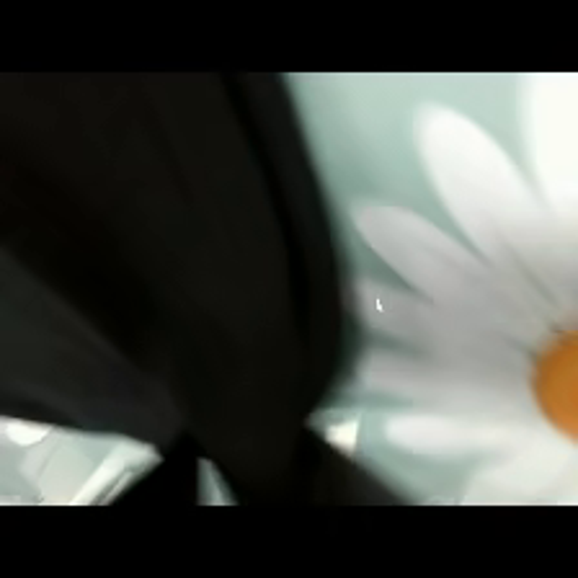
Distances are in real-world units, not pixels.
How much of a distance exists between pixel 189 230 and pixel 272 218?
20 mm

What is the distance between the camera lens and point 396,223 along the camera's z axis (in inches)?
4.38

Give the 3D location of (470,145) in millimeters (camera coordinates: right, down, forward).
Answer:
(35, -28, 95)

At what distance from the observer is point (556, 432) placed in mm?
126

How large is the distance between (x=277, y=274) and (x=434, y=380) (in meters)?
0.044

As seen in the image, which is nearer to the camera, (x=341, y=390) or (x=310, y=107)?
(x=310, y=107)

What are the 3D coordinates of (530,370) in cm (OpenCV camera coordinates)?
(5.6, 1.0, 11.9)

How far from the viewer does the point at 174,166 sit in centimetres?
11.8

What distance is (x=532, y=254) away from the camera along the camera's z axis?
102mm

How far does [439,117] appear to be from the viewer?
9.4cm

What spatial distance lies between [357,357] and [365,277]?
0.022 metres

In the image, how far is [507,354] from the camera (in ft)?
0.391

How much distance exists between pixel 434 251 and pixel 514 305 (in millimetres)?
18

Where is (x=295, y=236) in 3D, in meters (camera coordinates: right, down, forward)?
(0.009, -0.017, 0.118)

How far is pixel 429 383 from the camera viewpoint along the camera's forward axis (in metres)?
0.135

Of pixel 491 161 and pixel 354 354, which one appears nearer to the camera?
pixel 491 161

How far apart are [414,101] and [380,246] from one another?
3.0cm

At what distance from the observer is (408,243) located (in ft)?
0.370

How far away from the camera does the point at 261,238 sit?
12.2cm

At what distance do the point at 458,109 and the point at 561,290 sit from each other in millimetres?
37
